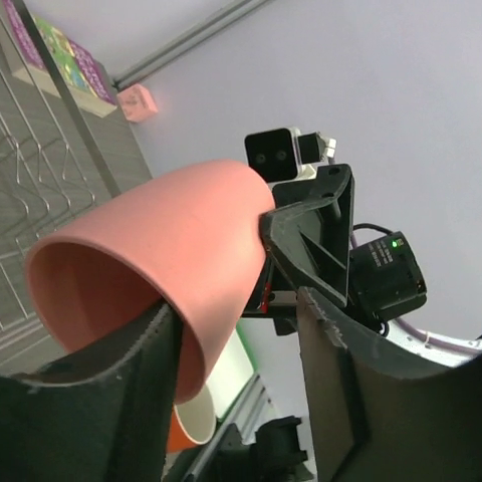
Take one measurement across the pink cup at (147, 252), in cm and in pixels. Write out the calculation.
Real size ≈ 7.1 cm
Edge pixels: (78, 219), (247, 301)
Apparent size = sqrt((247 - 78)^2 + (301 - 219)^2) = 188 px
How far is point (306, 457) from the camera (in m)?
0.516
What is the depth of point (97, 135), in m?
0.686
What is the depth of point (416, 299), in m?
0.320
